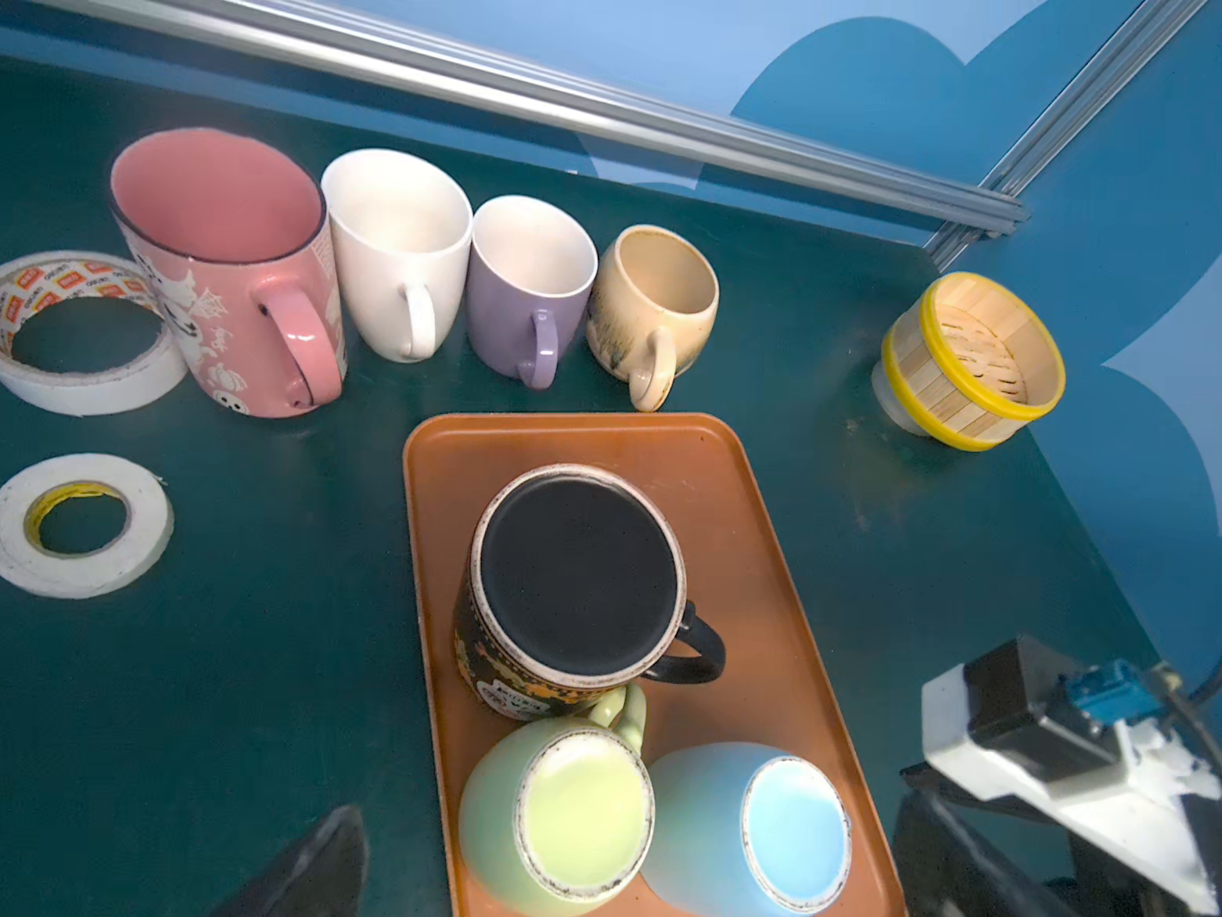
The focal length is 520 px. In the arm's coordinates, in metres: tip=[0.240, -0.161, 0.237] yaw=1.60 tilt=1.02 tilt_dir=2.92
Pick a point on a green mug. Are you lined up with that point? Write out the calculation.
Green mug: pixel (563, 821)
Going straight down, the gripper lands at: (501, 813)
Gap right in the picture ≈ 0.022 m
Gap up in the picture ≈ -0.003 m
Picture right, in the arm's axes = (cos(yaw), sin(yaw)) = (cos(1.60), sin(1.60)) = (-0.029, 1.000)
Picture up, in the arm's axes = (-sin(yaw), cos(yaw)) = (-1.000, -0.029)
Move = gap right × picture right + gap up × picture up = 0.022 × (-0.029, 1.000) + (-0.003) × (-1.000, -0.029) = (0.002, 0.022) m
Target = tip + move = (0.240, -0.161) + (0.002, 0.022) = (0.242, -0.139) m
Distance to move = √(0.002² + 0.022²) = 0.022 m
Lined up (within 0.02 m)? 0.022 ≥ 0.02, so no
